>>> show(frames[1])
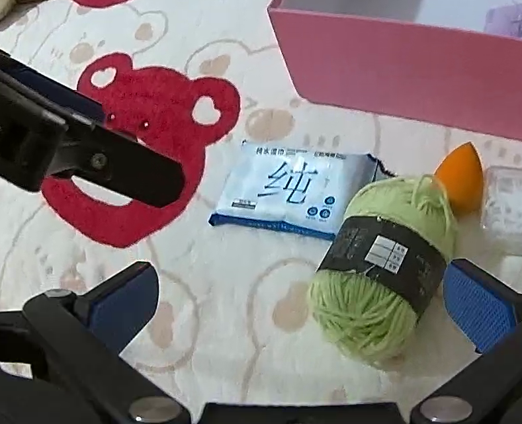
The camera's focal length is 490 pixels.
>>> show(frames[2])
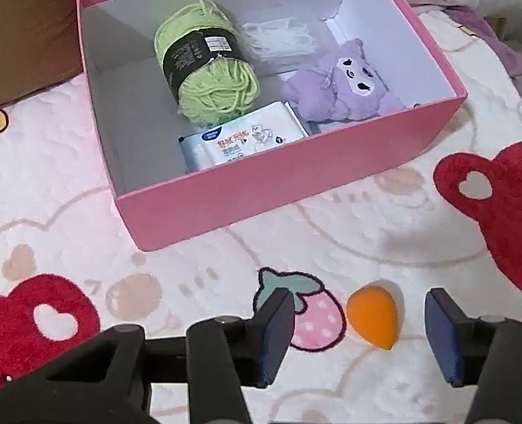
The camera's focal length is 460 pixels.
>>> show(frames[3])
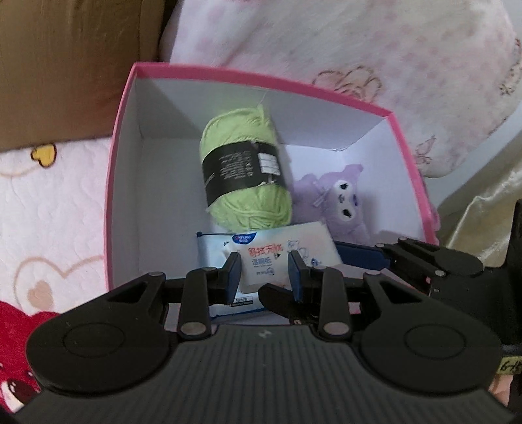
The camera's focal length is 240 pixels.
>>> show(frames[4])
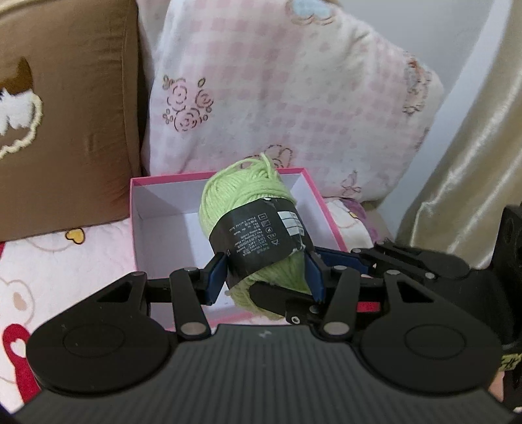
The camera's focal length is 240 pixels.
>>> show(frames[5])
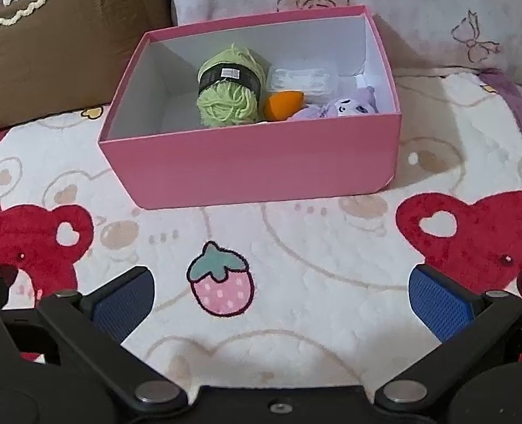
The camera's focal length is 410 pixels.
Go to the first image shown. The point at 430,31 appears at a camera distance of 27.1 centimeters.
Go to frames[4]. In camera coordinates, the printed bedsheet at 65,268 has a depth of 25.1 centimeters.
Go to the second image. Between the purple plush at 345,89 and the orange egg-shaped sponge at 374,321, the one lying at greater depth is the purple plush.
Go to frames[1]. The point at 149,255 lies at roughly 36.4 centimeters from the camera.
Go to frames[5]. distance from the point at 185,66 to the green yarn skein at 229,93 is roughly 10.8 centimeters
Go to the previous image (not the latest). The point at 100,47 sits 16.8 centimeters from the camera.
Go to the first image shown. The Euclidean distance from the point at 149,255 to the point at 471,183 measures 23.3 centimeters.
